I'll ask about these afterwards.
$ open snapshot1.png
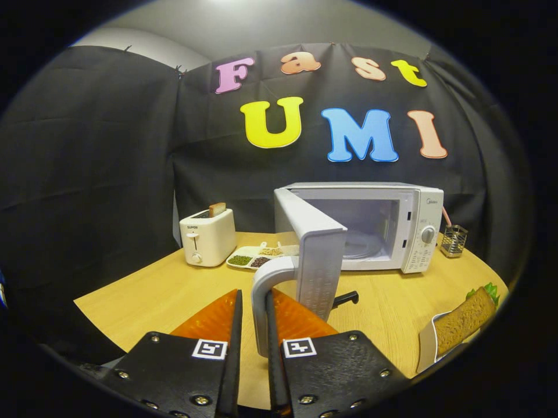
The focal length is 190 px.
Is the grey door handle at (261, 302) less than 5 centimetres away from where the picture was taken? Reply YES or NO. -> NO
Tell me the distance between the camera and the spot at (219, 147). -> The spot at (219, 147) sits about 92.0 centimetres away.
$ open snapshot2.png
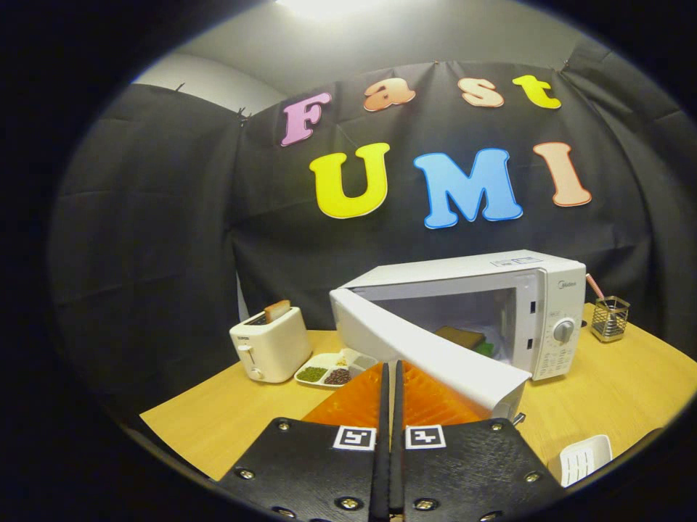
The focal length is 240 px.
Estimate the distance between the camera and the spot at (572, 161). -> Looks like 48.8 centimetres.
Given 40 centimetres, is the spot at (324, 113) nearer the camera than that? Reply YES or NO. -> NO
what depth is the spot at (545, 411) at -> That's 18.2 centimetres.
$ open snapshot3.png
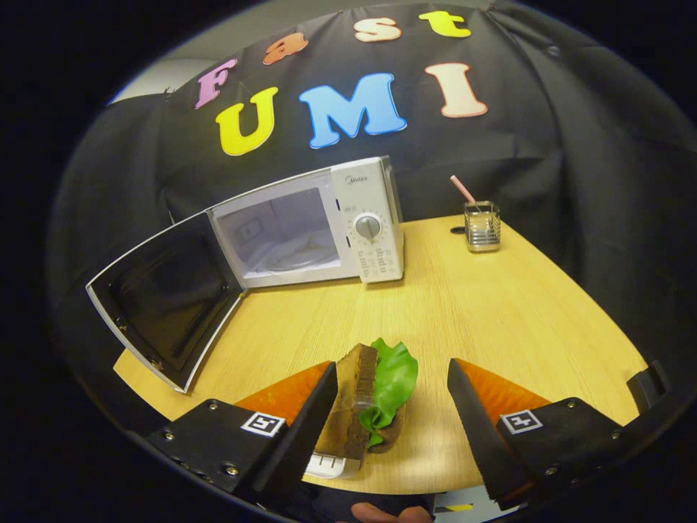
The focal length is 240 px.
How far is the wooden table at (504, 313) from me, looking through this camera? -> Estimated at 28.1 centimetres.
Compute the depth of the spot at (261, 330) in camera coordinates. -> I'd say 38.7 centimetres.
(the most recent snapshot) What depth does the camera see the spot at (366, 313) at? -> Roughly 37.0 centimetres from the viewpoint.
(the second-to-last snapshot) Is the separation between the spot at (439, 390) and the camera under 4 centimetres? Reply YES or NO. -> NO
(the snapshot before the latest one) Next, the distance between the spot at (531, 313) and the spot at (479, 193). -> roughly 56.5 centimetres
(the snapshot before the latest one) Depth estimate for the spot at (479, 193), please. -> The spot at (479, 193) sits about 67.2 centimetres away.
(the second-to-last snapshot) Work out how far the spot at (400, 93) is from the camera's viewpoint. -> About 76.0 centimetres from the camera.
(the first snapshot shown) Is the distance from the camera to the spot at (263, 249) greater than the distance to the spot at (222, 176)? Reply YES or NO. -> NO
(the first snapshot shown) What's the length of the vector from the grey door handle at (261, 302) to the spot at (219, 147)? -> Estimated: 96.1 centimetres.
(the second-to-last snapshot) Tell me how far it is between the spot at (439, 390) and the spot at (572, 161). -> Just about 96.9 centimetres.
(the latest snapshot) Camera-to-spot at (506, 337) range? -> 23.4 centimetres, roughly.
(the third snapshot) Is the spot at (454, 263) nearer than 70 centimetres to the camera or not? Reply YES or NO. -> YES
